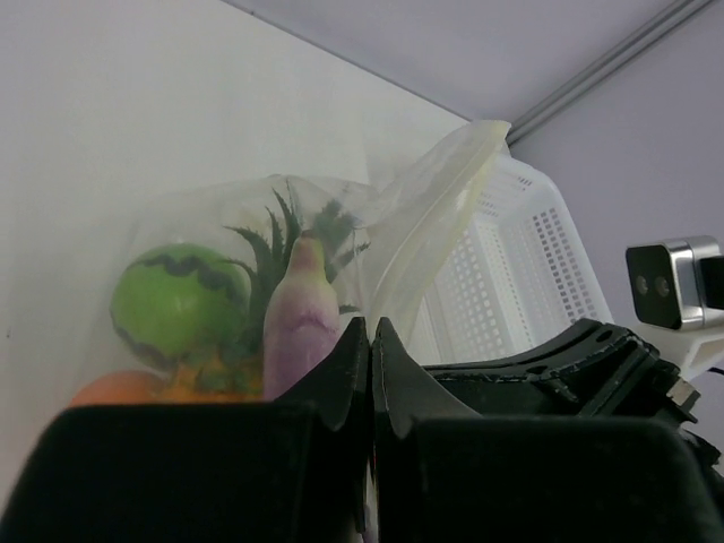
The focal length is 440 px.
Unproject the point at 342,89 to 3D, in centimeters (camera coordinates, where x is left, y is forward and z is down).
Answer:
(3.6, 61.8, -25.6)

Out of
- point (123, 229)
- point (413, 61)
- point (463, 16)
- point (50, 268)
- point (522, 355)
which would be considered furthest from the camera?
point (413, 61)

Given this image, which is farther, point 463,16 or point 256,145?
point 463,16

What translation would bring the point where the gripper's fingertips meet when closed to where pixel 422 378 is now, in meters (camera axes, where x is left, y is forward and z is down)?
(-0.010, -0.057, 0.003)

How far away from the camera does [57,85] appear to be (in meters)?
0.368

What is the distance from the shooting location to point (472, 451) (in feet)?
0.104

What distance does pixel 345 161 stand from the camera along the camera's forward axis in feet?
1.833

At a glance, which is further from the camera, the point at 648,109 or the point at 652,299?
the point at 648,109

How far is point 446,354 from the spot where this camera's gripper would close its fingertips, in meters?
0.387

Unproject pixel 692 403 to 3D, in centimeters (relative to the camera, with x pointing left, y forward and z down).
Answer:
(-12.7, 17.1, 5.1)

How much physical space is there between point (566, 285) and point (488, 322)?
251 millimetres

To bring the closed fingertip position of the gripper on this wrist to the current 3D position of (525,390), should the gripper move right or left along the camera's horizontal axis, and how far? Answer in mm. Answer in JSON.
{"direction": "right", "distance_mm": 68}

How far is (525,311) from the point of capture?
667 mm

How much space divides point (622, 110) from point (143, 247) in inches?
31.15

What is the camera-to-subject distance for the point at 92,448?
33mm

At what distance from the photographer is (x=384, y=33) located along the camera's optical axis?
2.120 feet

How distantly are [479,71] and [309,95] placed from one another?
344mm

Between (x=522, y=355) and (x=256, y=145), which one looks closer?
(x=522, y=355)

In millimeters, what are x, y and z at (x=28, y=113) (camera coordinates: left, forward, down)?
(267, 344, -125)

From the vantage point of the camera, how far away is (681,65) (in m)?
0.698

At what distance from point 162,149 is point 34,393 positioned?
0.229 meters

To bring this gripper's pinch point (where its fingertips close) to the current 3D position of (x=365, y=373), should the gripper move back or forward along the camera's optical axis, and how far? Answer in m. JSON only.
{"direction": "back", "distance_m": 0.053}

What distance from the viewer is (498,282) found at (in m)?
0.659

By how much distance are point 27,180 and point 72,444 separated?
0.380m

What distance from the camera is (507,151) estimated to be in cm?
88.1

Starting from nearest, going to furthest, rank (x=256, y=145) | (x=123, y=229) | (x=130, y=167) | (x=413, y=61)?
1. (x=123, y=229)
2. (x=130, y=167)
3. (x=256, y=145)
4. (x=413, y=61)
